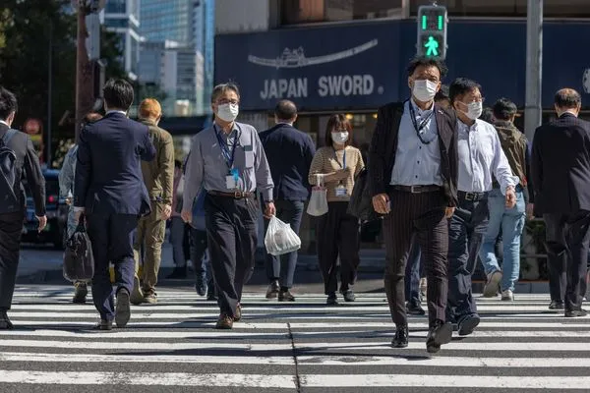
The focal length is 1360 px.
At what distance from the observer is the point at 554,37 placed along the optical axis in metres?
20.6

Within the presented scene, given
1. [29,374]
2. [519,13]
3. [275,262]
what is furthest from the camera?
[519,13]

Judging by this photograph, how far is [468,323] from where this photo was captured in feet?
30.2

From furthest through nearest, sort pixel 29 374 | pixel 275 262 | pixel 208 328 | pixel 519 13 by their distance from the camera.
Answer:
pixel 519 13 > pixel 275 262 > pixel 208 328 > pixel 29 374

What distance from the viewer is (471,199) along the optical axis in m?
9.61

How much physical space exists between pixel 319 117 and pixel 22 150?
11.5 meters

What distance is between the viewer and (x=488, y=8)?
68.4 feet

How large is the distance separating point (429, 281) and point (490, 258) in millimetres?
4515

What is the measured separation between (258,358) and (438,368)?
1.13 metres

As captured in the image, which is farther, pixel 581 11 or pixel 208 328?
pixel 581 11

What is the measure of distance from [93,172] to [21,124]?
43.2m

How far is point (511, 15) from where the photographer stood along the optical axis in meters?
20.8

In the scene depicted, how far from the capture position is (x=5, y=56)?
47531mm

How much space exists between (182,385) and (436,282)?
1.98 meters

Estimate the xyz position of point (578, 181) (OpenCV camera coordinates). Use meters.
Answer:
(2.31, -0.12, 11.02)

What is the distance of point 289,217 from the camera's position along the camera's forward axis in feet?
42.7

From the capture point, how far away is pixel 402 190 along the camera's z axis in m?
8.49

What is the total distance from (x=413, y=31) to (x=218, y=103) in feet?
35.4

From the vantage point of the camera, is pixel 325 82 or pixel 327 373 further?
pixel 325 82

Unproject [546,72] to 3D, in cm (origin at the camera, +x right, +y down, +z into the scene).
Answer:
(381, -189, 2056)

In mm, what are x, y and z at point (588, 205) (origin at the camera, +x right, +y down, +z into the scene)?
(2385, 76, 11016)

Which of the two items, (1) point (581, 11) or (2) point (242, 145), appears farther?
(1) point (581, 11)

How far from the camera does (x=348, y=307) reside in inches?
478
